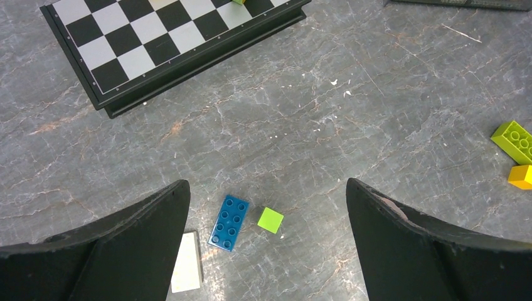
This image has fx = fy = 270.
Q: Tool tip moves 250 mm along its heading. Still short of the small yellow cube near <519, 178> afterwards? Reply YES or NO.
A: NO.
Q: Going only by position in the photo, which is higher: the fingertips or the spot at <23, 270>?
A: In the photo, the fingertips appear higher than the spot at <23, 270>.
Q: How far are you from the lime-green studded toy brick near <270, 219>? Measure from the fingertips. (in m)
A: Approximately 0.188 m.
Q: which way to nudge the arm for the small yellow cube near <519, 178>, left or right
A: From what I can see, right.
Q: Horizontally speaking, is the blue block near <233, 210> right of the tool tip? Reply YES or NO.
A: NO.
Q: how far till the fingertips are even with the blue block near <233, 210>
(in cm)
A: The blue block near <233, 210>: 7.8 cm.
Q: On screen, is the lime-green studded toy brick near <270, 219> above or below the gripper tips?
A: The lime-green studded toy brick near <270, 219> appears below the gripper tips in the frame.
